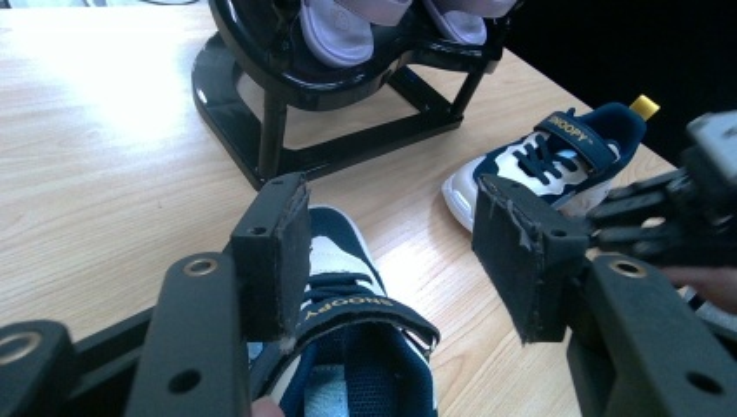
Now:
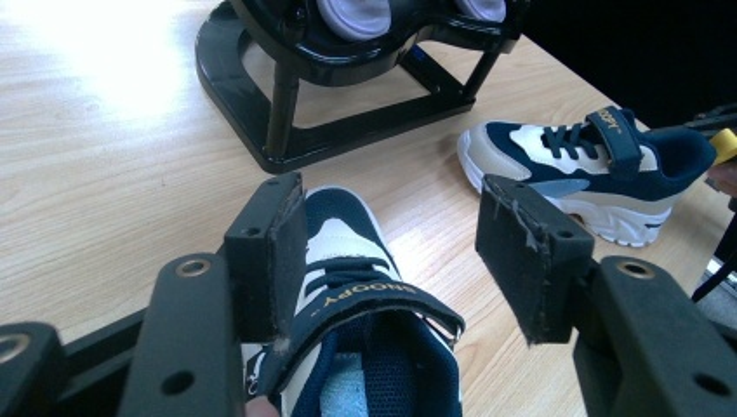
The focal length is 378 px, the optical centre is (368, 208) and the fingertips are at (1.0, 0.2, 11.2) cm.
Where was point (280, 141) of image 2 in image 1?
[272, 162]
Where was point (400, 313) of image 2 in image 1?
[379, 325]
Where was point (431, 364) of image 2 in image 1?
[407, 373]
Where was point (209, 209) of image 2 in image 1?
[203, 229]
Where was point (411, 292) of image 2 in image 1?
[388, 305]
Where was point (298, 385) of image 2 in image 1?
[278, 397]
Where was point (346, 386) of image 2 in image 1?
[329, 397]
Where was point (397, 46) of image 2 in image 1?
[380, 71]
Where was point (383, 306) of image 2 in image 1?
[360, 319]
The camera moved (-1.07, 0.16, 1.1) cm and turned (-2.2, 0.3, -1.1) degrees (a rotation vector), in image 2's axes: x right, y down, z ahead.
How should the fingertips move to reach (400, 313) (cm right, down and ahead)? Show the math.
In image 1: (379, 325)
Lens distortion: small
Without the rotation = (379, 325) rotated by (2.2, -0.3, 1.1) degrees = (375, 309)
Parallax in x = 375 - 400 = -25 px
Pixels from centre = 375 - 368 = 7 px
Depth = (focal length · move right - pixels from centre · move ahead) / parallax = (378 · (-1.07) - 7 · 1.1) / (-25) = (-404.46 - 7.7) / (-25) = -412.16 / (-25) = 16.5 cm
Right of the camera = (x - centre x) · depth / focal length = (400 - 368) · 16.5 / 378 = 1.4 cm
Down from the camera = (y - centre y) · depth / focal length = (313 - 208) · 16.5 / 378 = 4.6 cm
From the fingertips = (right, down, depth) - fingertips = (1.4, 4.6, 16.5) - (1.0, 0.2, 11.2) = (0.4, 4.4, 5.3) cm
Between the fingers? no
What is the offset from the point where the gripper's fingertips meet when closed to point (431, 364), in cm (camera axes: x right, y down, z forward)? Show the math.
In image 1: (407, 373)
Lens distortion: small
Without the rotation = (407, 373) rotated by (2.2, -0.3, 1.1) degrees = (401, 357)
Parallax in x = 401 - 431 = -30 px
Pixels from centre = 401 - 368 = 33 px
Depth = (focal length · move right - pixels from centre · move ahead) / parallax = (378 · (-1.07) - 33 · 1.1) / (-30) = (-404.46 - 36.3) / (-30) = -440.76 / (-30) = 14.7 cm
Right of the camera = (x - centre x) · depth / focal length = (431 - 368) · 14.7 / 378 = 2.4 cm
Down from the camera = (y - centre y) · depth / focal length = (364 - 208) · 14.7 / 378 = 6.1 cm
From the fingertips = (right, down, depth) - fingertips = (2.4, 6.1, 14.7) - (1.0, 0.2, 11.2) = (1.4, 5.9, 3.5) cm
Between the fingers? no
